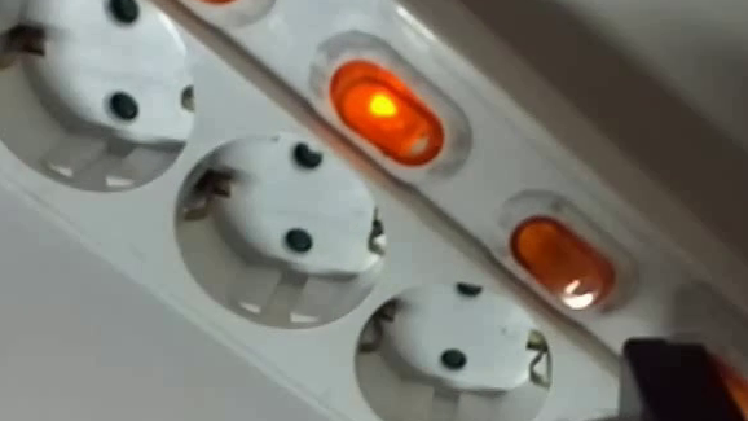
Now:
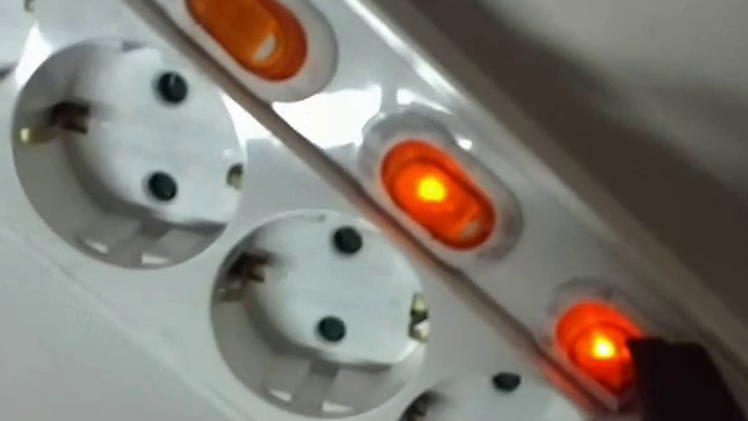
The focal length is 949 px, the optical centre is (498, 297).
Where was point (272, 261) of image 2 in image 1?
[236, 176]
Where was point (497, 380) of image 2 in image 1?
[460, 287]
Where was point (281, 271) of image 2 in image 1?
[246, 186]
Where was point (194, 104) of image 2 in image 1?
[146, 25]
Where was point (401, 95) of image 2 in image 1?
[345, 14]
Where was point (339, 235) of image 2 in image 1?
[299, 150]
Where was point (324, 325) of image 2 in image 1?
[291, 237]
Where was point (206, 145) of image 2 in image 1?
[162, 66]
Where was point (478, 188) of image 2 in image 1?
[426, 105]
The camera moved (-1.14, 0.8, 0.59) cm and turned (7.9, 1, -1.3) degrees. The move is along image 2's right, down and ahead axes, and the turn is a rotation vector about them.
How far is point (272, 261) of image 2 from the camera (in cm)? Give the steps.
In image 1: (236, 176)
Lens distortion: small
With the camera's turn undone = (236, 176) rotated by (-7.9, -1, 1.3) degrees = (222, 301)
Parallax in x = 222 − 272 = -50 px
Pixels from centre = 222 − 498 = -276 px
Depth = (focal length × move right − pixels from centre × move ahead) ÷ parallax = (949 × (-1.14) − (-276) × 0.59) ÷ (-50) = (-1081.86 − (-162.84)) ÷ (-50) = -919.02 ÷ (-50) = 18.4 cm
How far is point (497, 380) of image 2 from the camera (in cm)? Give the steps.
In image 1: (460, 287)
Lens distortion: small
With the camera's turn undone = (460, 287) rotated by (-7.9, -1, 1.3) degrees = (442, 417)
Parallax in x = 442 − 497 = -55 px
Pixels from centre = 442 − 498 = -56 px
Depth = (focal length × move right − pixels from centre × move ahead) ÷ parallax = (949 × (-1.14) − (-56) × 0.59) ÷ (-55) = (-1081.86 − (-33.04)) ÷ (-55) = -1048.82 ÷ (-55) = 19.1 cm
